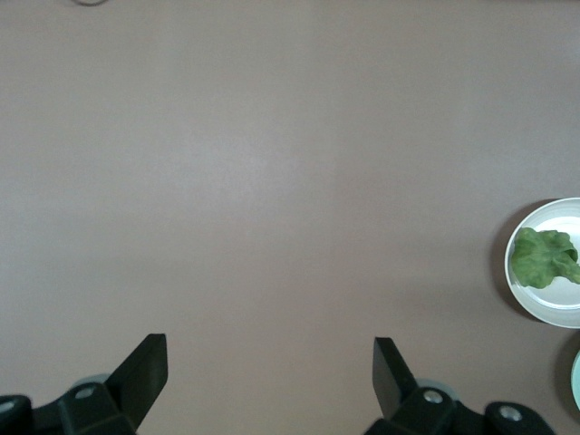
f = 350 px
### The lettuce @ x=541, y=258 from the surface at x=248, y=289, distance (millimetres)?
Approx. 467 mm

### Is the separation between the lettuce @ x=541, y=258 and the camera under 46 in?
Yes

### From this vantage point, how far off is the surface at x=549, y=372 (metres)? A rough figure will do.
Approx. 0.56 m

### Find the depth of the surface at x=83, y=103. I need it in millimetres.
Approx. 651 mm

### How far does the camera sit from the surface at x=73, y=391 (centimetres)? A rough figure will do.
Approx. 11 cm

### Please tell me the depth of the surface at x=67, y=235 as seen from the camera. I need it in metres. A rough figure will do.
Approx. 0.67 m

